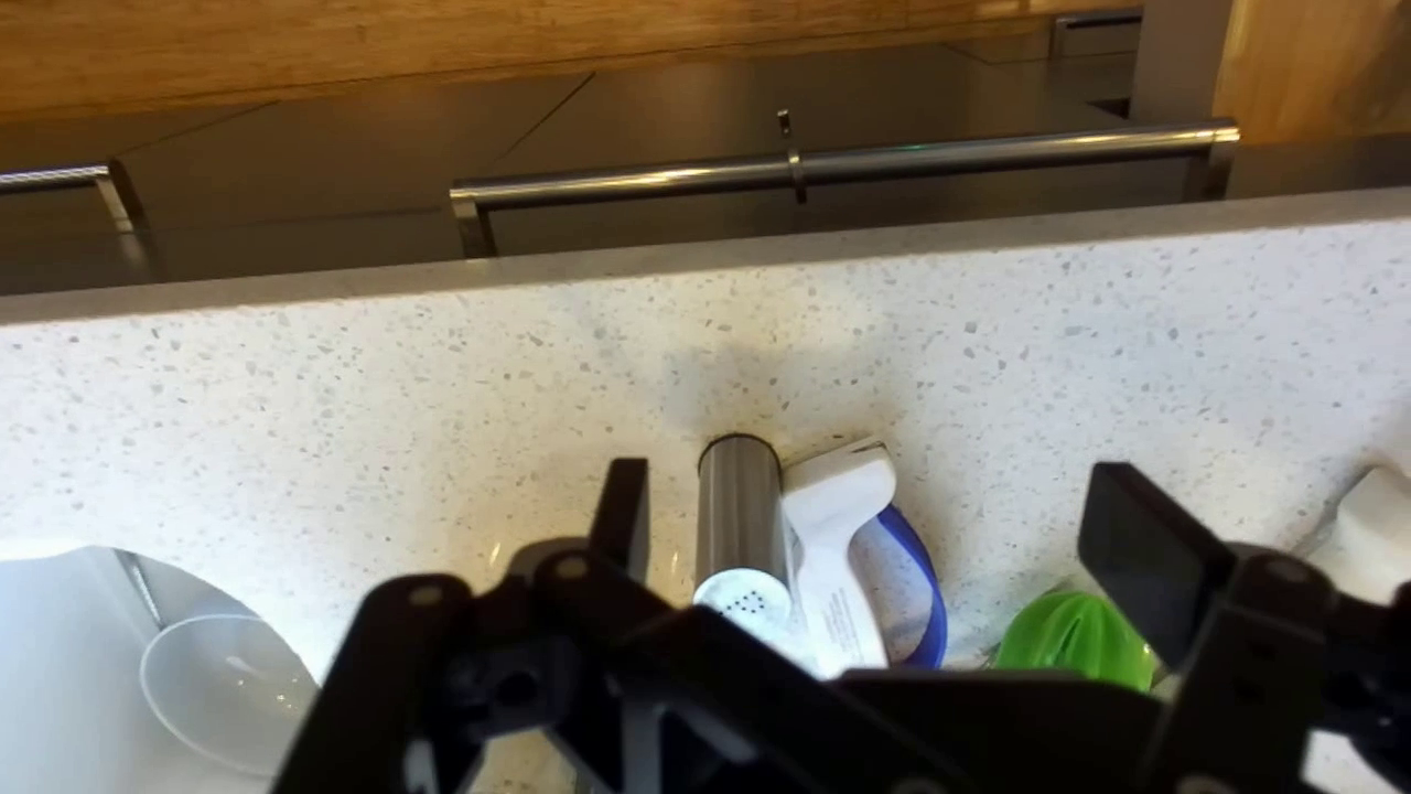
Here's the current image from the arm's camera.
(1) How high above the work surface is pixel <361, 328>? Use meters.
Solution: 0.000
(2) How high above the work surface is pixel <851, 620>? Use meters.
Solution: 0.019
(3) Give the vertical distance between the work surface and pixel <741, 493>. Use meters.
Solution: 0.036
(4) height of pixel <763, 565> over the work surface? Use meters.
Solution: 0.075
